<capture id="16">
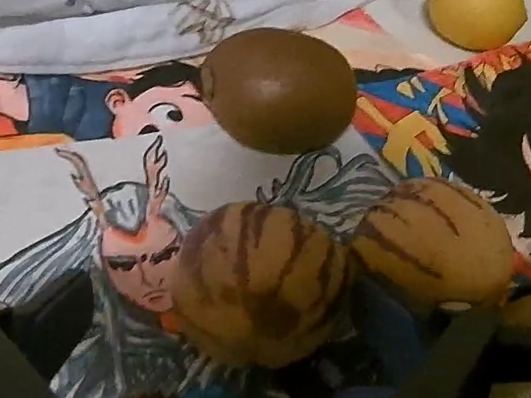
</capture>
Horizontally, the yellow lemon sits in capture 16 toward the right.
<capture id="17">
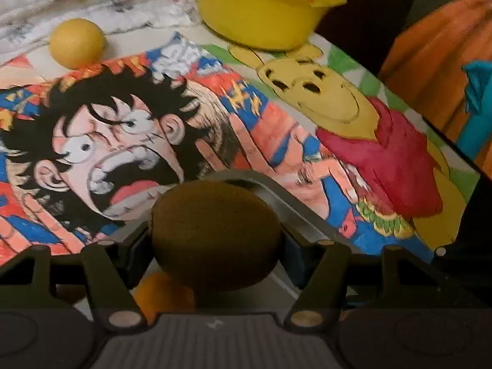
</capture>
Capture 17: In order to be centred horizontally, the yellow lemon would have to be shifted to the right.
